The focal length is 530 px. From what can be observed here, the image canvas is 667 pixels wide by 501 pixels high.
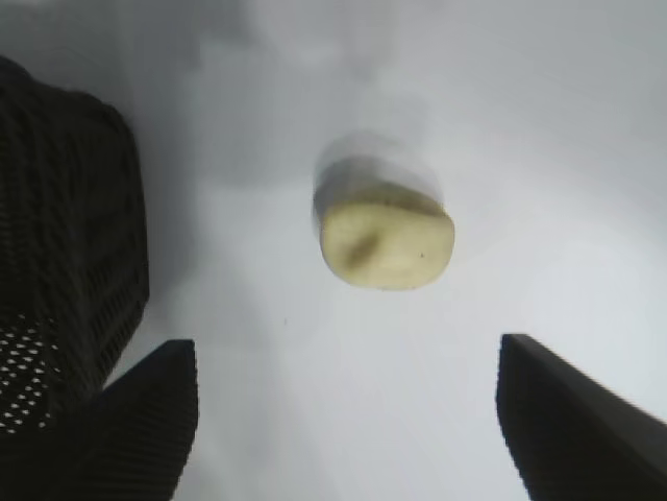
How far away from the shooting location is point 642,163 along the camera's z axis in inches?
9.23

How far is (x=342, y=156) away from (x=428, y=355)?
11.1 cm

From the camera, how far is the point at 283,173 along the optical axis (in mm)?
256

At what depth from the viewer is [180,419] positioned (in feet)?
0.360

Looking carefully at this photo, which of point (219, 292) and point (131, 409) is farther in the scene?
point (219, 292)

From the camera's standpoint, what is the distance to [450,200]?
0.823ft

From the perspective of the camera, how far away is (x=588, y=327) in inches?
10.20

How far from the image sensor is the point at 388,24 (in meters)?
0.233

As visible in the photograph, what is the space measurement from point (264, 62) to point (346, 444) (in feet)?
0.673

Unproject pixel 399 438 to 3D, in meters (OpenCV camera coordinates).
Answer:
(0.034, 0.109, 0.293)

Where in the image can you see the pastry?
[386, 243]

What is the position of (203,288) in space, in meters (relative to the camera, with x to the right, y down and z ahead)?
(-0.069, 0.026, 0.278)

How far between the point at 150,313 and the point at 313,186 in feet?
0.369

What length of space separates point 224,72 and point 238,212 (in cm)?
6.6

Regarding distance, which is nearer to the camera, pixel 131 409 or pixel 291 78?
pixel 131 409

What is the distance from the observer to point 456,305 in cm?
26.5

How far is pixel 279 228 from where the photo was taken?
265 mm
